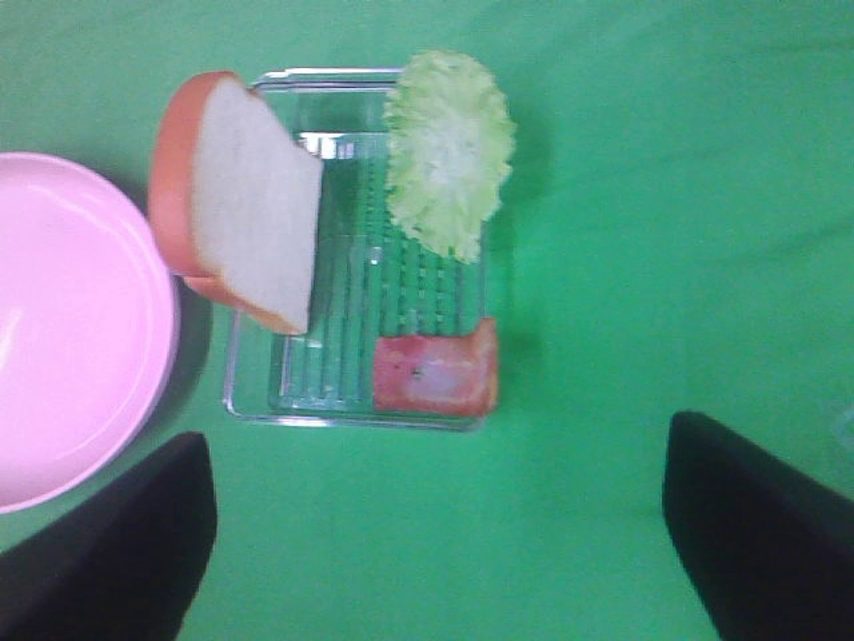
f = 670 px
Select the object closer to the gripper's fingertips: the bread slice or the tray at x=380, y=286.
The bread slice
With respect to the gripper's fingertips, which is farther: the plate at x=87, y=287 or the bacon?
The plate
